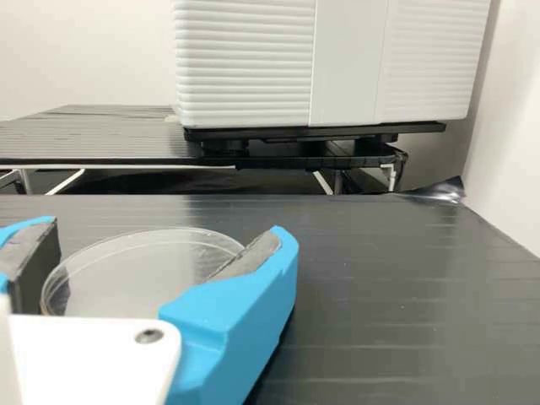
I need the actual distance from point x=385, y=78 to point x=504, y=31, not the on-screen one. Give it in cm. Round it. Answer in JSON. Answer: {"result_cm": 11}
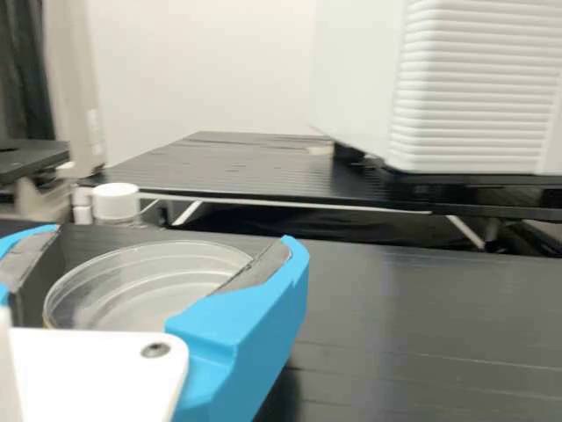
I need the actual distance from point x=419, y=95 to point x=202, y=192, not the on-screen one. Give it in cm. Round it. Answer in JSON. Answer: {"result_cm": 24}
